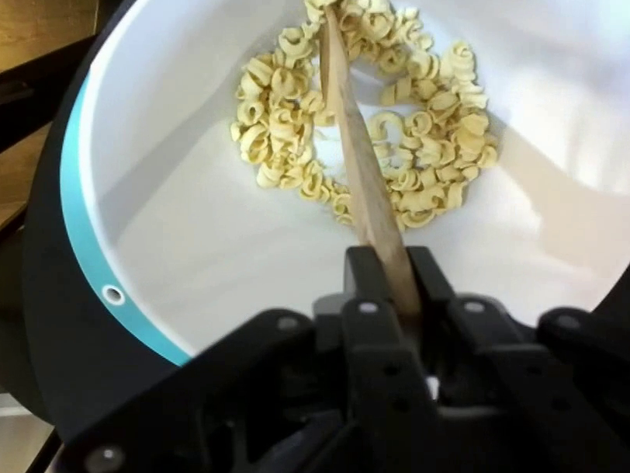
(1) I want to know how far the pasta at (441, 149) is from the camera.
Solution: 374 mm.
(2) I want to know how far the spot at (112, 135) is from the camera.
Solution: 299 mm.
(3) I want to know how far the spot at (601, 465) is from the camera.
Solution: 76 mm.
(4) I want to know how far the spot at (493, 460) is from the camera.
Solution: 88 mm.
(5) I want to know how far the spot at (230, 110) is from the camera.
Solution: 382 mm.
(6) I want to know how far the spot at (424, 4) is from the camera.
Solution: 334 mm.
